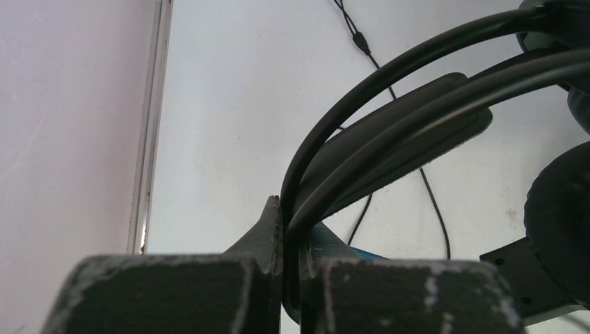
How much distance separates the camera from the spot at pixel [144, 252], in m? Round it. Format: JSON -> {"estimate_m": 0.47}
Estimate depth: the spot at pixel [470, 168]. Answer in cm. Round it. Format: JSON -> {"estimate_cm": 37}
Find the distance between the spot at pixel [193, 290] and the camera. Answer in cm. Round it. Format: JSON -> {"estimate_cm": 3}
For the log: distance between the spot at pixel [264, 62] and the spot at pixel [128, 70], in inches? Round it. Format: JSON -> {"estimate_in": 10}
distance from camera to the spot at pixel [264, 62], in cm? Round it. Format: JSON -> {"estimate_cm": 46}
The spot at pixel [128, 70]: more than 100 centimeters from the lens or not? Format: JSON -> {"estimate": false}
